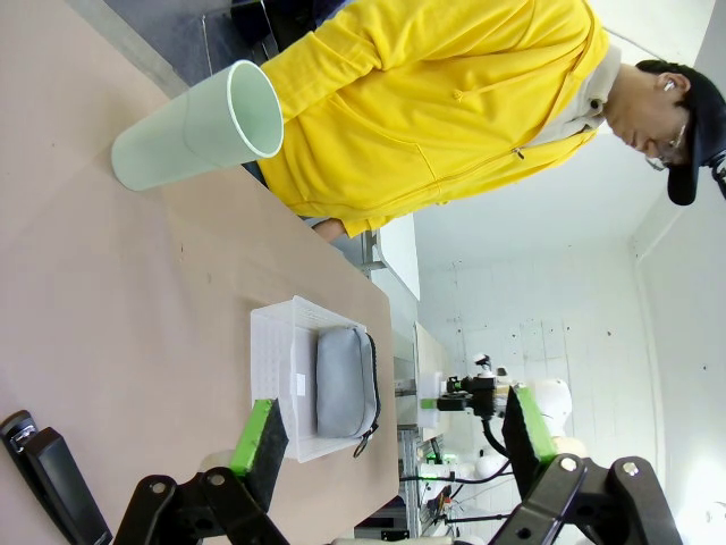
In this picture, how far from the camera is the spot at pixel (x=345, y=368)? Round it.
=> 0.66 metres
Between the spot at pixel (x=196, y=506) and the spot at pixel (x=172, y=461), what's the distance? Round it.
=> 0.34 metres
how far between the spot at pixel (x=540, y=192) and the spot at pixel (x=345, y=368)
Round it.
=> 2.31 metres
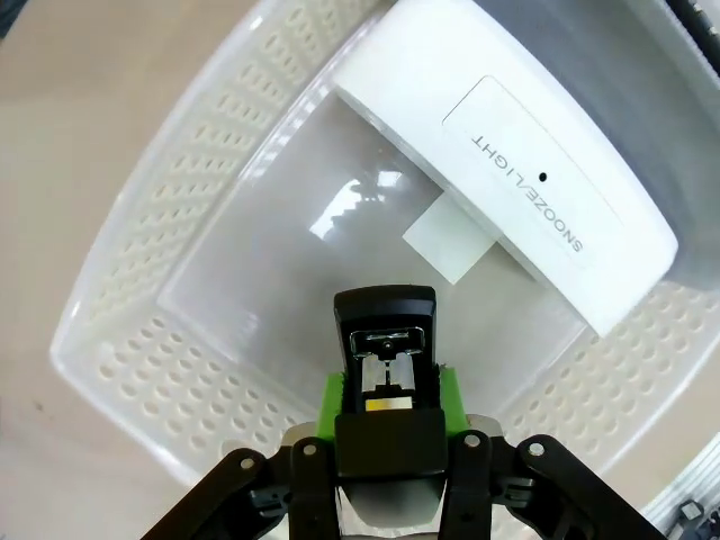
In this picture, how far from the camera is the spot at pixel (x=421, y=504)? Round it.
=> 0.10 metres
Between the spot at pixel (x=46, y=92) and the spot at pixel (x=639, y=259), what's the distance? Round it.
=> 0.30 metres
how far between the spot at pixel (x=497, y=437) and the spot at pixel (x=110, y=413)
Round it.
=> 0.14 metres
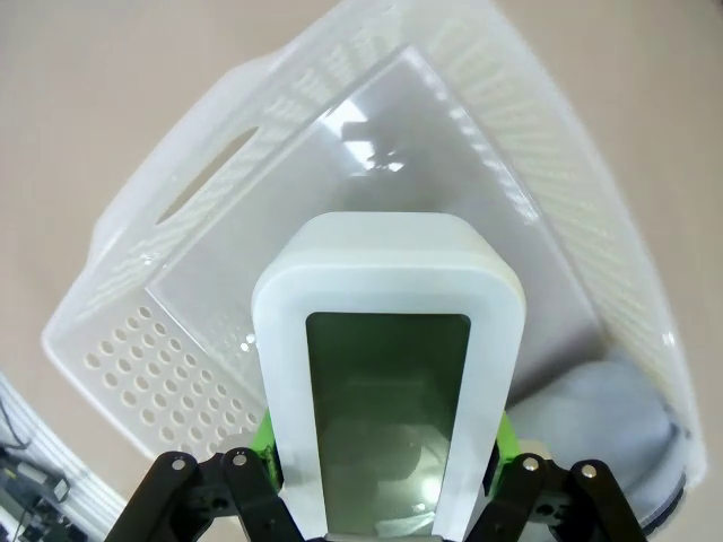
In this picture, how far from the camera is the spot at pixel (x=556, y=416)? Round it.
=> 0.19 metres
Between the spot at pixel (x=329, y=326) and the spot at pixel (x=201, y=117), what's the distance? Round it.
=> 0.07 metres
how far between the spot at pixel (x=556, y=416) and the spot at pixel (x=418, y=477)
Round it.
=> 0.11 metres
